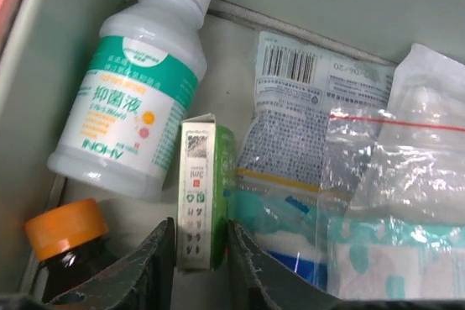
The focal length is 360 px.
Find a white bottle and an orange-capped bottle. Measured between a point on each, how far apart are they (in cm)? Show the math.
White bottle: at (114, 151), depth ≈ 12.7 cm
Orange-capped bottle: at (67, 231), depth ≈ 12.6 cm
Offset in the image plane ≈ 3.2 cm
Depth offset = 12.7 - 12.6 = 0.1 cm
Distance = sqrt(offset in the image plane^2 + depth offset^2) = sqrt(3.2^2 + 0.1^2) = 3.2 cm
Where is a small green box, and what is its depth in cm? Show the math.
Position in the image: (206, 191)
Edges: (203, 270), (210, 114)
Size in the image = sqrt((210 - 203)^2 + (270 - 114)^2) = 156 px
True size ≈ 5.9 cm
Distance from the camera = focal length * true size / size in the image = 360 * 5.9 / 156 = 13.6 cm
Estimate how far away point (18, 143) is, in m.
0.109
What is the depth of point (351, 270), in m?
0.140
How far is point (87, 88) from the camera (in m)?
0.132
